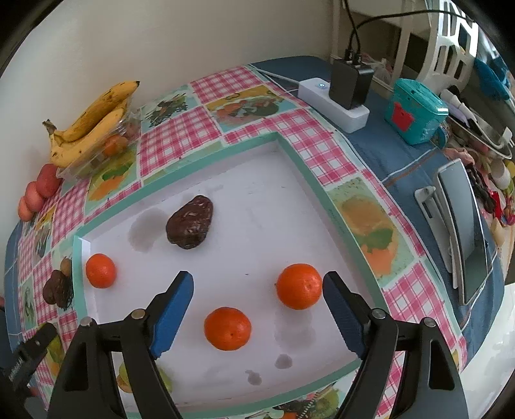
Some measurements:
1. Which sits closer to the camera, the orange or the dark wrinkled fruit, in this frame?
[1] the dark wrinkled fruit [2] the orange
[2] the orange
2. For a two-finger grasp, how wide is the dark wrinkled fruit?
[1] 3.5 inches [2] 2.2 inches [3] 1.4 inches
[3] 1.4 inches
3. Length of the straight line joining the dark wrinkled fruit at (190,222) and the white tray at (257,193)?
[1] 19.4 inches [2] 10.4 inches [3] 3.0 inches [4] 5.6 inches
[3] 3.0 inches
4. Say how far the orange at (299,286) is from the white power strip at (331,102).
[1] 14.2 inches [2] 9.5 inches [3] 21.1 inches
[2] 9.5 inches
